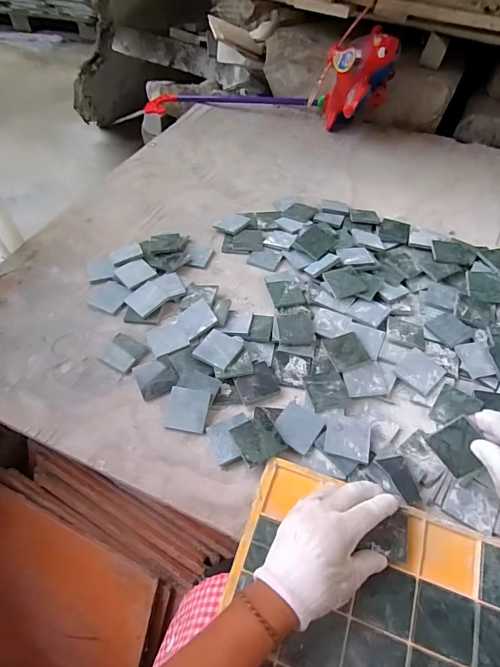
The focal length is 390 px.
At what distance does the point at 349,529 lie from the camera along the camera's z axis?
0.33m

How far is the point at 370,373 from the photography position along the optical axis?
49.9cm

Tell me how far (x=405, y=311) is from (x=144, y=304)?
0.37m

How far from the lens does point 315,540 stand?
333mm

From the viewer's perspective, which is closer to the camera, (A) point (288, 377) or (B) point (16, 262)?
(A) point (288, 377)

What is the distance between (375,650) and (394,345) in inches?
12.81

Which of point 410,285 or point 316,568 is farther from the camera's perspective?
point 410,285

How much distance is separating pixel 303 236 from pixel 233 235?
0.12 meters

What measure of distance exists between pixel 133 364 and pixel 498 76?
40.37 inches

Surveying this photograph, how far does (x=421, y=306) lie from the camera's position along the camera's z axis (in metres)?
0.58

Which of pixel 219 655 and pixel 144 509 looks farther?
pixel 144 509

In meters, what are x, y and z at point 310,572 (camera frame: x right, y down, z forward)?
(0.049, 0.194, 0.319)

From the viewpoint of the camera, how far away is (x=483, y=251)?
630 mm

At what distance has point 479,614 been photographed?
1.133 ft

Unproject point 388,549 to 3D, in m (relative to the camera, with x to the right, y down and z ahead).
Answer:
(0.130, 0.203, 0.368)

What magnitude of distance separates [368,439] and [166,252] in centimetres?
40.5

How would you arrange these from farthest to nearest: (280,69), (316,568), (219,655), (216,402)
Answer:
1. (280,69)
2. (216,402)
3. (316,568)
4. (219,655)

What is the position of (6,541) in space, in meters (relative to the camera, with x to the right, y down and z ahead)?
(-0.369, 0.316, 0.595)

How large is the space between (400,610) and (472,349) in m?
0.32

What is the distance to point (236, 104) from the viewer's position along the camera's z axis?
3.109ft

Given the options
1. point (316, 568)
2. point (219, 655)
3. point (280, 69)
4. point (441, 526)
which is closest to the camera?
point (219, 655)

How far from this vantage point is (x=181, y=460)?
44.4 cm

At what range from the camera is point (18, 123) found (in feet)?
5.05
